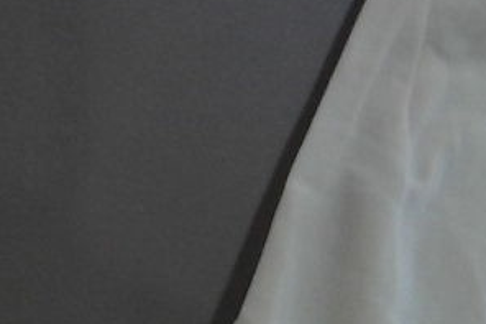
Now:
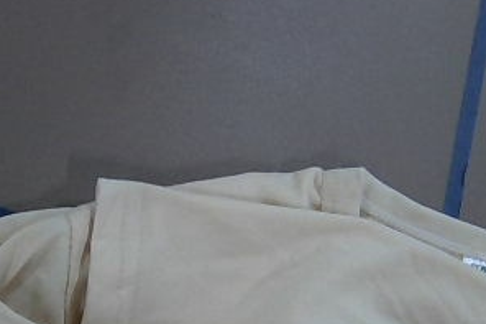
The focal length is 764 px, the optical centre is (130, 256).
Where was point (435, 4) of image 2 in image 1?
out of view
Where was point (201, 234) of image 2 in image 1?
out of view
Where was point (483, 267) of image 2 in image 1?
out of view
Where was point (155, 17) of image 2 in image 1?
out of view
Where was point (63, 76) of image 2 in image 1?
out of view
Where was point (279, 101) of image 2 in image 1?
out of view
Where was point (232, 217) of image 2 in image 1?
out of view
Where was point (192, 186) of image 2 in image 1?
out of view
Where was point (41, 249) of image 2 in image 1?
out of view
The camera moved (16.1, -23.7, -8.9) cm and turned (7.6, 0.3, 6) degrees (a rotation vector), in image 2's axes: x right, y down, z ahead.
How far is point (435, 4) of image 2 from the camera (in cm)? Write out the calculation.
In image 1: out of view, so can't triangulate
Estimated depth: about 36.5 cm
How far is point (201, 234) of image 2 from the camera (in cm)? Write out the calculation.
In image 1: out of view, so can't triangulate
Estimated depth: about 31.3 cm
